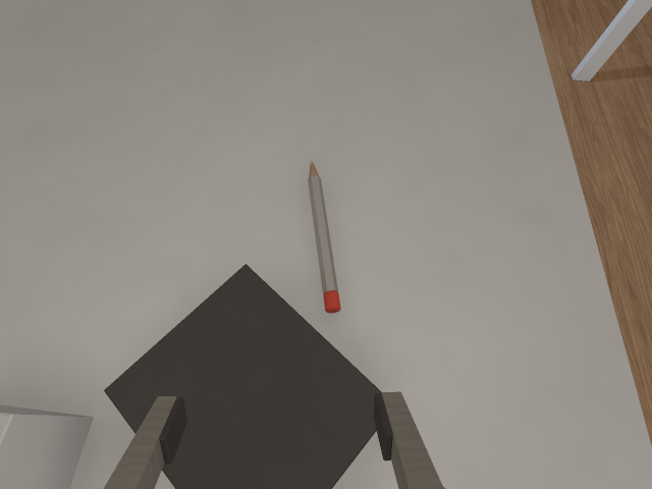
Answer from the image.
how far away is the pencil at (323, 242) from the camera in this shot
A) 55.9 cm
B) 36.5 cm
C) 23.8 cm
C
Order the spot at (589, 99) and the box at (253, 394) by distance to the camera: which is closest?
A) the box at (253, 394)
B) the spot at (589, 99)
A
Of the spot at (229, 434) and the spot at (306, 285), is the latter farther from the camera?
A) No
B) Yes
B
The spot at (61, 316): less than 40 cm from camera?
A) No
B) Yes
B
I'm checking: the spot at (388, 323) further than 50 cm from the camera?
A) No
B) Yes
A
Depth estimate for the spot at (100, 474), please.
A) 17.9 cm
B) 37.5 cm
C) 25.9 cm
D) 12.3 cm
A
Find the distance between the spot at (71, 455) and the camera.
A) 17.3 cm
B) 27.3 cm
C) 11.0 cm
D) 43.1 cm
A
